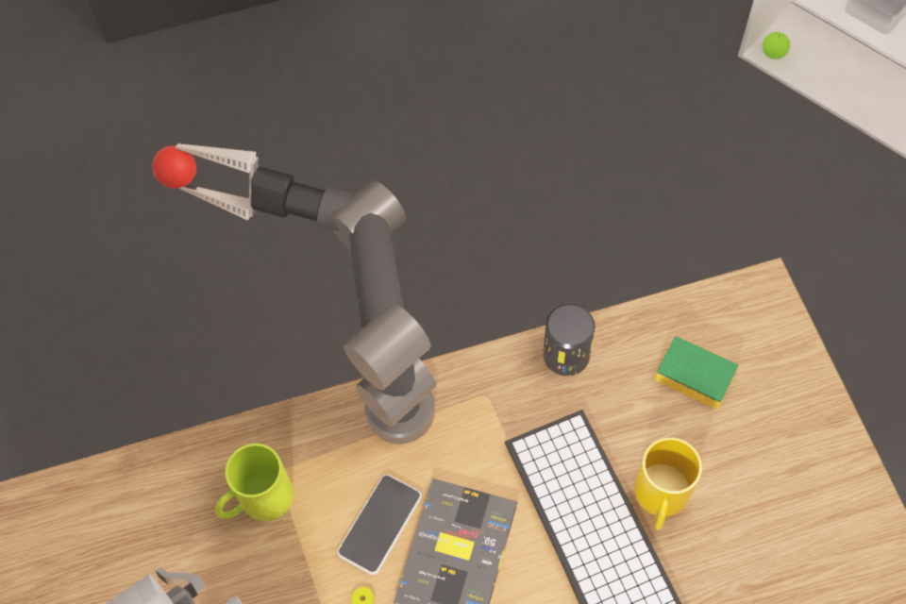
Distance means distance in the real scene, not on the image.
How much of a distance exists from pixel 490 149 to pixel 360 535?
138.8 centimetres

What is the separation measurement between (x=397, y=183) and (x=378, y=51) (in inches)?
16.06

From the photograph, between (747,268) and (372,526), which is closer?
(372,526)

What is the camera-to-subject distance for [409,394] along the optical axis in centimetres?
169.4

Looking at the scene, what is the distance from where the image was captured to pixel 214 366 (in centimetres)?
264.7

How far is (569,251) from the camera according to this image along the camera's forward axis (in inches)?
108.47

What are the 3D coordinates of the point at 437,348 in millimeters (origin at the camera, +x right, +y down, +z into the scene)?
(-35, 105, 2651)

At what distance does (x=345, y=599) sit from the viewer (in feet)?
5.541

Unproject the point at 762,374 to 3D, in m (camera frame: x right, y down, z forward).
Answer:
(0.479, 0.112, 1.830)

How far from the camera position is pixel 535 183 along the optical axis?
2.843 metres

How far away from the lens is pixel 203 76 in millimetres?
3020

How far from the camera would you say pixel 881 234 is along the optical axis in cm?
275.1

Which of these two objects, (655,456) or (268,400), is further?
(268,400)

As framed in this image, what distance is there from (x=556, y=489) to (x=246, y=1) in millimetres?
1854

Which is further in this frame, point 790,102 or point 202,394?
point 790,102

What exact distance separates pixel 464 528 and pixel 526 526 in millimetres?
91

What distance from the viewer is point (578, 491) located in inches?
68.29
